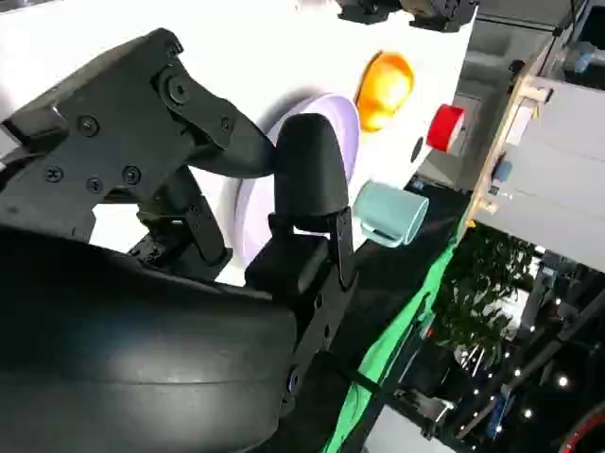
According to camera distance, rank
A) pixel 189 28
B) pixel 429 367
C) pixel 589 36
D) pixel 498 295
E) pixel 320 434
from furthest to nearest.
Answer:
pixel 498 295
pixel 429 367
pixel 589 36
pixel 320 434
pixel 189 28

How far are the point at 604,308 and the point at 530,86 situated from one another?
365.3cm

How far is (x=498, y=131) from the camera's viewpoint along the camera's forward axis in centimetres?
189.7

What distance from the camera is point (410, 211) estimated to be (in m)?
0.543

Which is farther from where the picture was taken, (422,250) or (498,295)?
(498,295)

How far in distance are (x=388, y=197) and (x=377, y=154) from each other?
7.0cm

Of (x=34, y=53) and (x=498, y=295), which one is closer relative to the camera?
(x=34, y=53)

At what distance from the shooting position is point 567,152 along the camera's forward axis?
203.4cm

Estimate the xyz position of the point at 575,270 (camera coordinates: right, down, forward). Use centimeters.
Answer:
(318.4, 47.3, 428.3)

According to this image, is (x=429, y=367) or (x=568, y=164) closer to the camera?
(x=568, y=164)

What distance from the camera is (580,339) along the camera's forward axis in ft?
14.581

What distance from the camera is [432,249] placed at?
1.112m

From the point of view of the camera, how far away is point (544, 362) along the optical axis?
4.556 metres

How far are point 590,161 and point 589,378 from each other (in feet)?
11.812

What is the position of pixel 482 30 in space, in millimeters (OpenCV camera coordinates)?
(1051, -1171, 2143)

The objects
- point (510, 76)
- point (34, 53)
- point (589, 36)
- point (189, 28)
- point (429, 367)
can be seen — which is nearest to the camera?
point (34, 53)

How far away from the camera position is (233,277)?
363 mm

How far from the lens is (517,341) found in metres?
4.693

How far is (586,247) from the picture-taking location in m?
2.341

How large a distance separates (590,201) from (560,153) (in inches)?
14.40

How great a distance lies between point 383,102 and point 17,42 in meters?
0.348

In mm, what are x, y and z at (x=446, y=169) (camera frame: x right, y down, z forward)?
(884, -374, 2270)

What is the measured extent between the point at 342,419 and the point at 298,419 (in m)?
0.106
